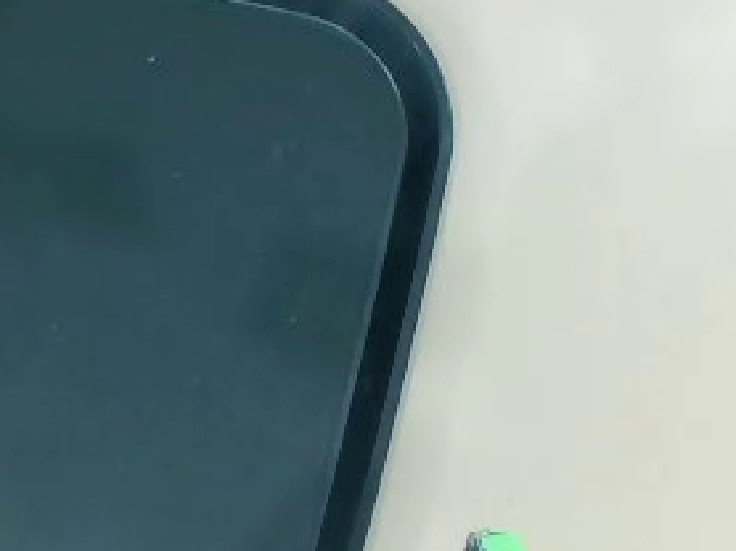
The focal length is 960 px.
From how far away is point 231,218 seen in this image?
32.3 centimetres

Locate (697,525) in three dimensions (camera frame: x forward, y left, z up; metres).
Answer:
(0.333, -0.124, -0.091)

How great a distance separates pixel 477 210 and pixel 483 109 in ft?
0.123

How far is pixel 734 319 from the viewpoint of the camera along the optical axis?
13.64 inches

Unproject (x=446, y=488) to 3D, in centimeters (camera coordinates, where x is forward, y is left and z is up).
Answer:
(32.4, -2.8, -7.3)

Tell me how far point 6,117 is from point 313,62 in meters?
0.112

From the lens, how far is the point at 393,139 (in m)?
0.335

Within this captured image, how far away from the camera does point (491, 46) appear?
1.145ft

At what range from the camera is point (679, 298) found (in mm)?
344

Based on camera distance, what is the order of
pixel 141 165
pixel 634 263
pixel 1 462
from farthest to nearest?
pixel 634 263 → pixel 141 165 → pixel 1 462

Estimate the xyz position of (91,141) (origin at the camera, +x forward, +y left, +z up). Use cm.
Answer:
(32.1, 9.6, 4.7)

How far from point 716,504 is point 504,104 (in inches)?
6.56

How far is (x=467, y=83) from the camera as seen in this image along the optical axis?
346 millimetres

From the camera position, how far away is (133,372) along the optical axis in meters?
0.312

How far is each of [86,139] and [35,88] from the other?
0.027 metres

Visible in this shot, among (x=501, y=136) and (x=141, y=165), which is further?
(x=501, y=136)

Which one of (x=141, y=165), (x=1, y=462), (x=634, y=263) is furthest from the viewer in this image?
(x=634, y=263)

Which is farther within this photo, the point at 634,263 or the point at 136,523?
the point at 634,263

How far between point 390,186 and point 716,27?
0.507 feet

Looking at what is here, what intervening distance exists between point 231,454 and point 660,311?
163mm

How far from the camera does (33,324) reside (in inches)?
12.19

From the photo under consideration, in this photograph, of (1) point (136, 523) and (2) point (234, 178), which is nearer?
(1) point (136, 523)

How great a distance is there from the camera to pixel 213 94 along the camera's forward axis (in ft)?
1.079
